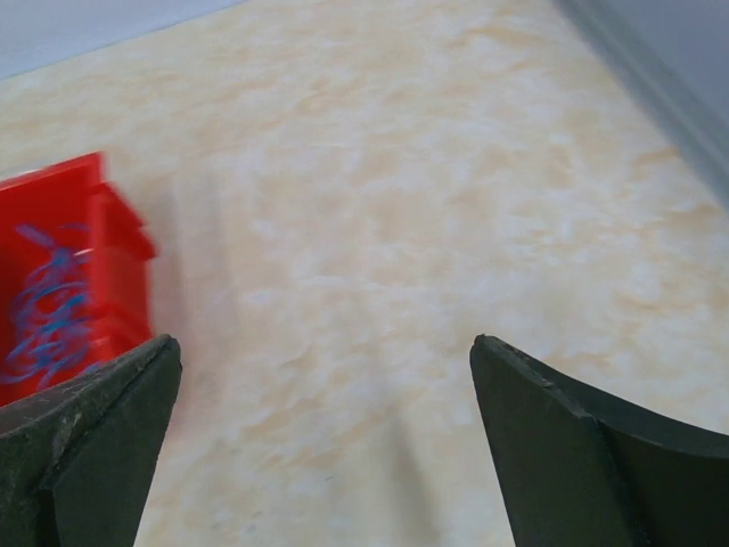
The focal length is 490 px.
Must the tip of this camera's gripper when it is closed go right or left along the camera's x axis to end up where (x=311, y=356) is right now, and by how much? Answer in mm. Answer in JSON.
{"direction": "left", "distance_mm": 22}

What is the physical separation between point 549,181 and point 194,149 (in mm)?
282

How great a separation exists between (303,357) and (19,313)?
0.689 ft

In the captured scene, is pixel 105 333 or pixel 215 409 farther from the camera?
pixel 215 409

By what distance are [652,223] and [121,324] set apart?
13.06 inches

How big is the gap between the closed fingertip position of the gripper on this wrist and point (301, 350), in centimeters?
16.8

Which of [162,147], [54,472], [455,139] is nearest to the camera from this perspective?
[54,472]

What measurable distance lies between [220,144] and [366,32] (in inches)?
6.85

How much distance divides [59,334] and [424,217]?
25.7 centimetres

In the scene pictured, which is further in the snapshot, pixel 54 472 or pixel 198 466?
pixel 198 466

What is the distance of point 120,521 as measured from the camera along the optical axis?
10.4 cm

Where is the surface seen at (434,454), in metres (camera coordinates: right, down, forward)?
(0.039, 0.100, 0.274)

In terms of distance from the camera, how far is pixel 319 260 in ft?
1.125

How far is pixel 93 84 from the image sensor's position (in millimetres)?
470

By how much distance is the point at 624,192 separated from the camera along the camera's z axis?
34.1 centimetres

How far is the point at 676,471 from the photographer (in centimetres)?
6.4

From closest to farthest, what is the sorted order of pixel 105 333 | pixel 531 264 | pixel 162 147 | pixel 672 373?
pixel 105 333
pixel 672 373
pixel 531 264
pixel 162 147

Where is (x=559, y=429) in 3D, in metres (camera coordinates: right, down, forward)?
(0.037, 0.030, 0.095)

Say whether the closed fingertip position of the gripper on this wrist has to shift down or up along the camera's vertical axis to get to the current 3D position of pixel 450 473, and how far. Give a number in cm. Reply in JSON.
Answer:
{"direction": "down", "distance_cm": 8.7}

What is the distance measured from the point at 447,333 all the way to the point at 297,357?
9.4 cm

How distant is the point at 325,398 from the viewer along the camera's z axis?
0.970 feet

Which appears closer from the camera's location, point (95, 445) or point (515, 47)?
point (95, 445)

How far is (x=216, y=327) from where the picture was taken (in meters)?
0.326

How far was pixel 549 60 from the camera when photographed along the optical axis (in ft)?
1.344

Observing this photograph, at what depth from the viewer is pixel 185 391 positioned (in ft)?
1.009

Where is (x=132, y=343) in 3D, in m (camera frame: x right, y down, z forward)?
(-0.132, 0.040, 0.273)

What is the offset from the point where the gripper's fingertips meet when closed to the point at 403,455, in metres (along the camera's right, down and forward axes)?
(0.033, 0.080, 0.126)
